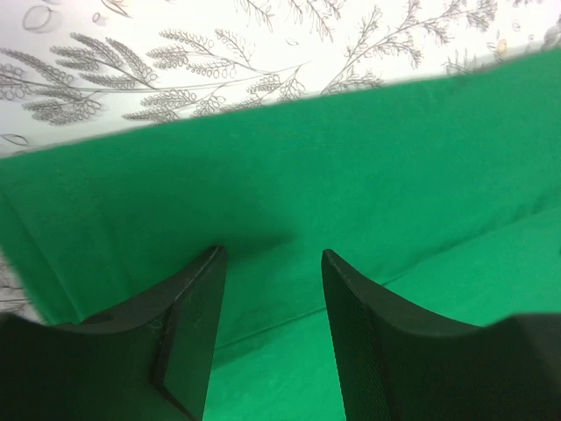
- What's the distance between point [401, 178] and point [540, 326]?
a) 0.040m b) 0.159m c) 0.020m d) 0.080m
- b
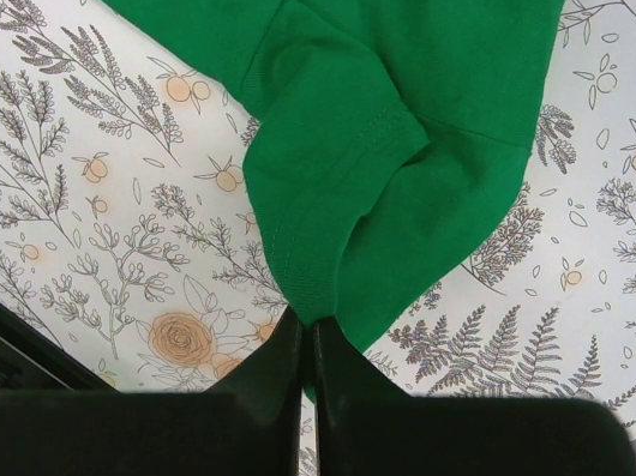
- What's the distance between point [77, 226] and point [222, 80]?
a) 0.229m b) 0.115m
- b
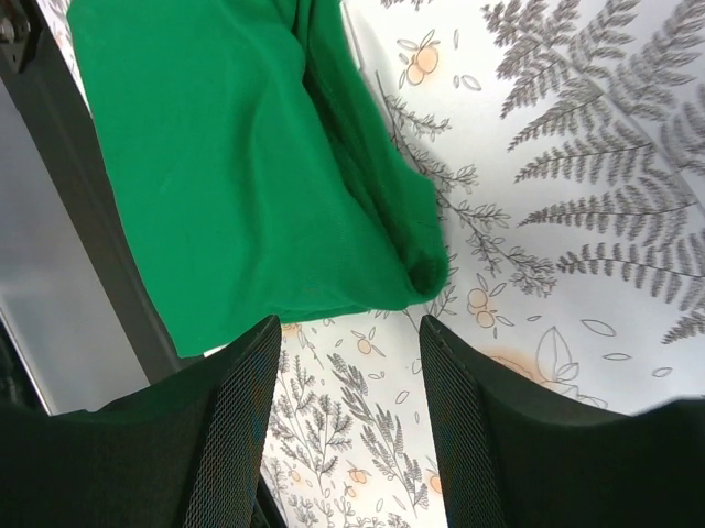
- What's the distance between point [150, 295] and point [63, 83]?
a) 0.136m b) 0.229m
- b
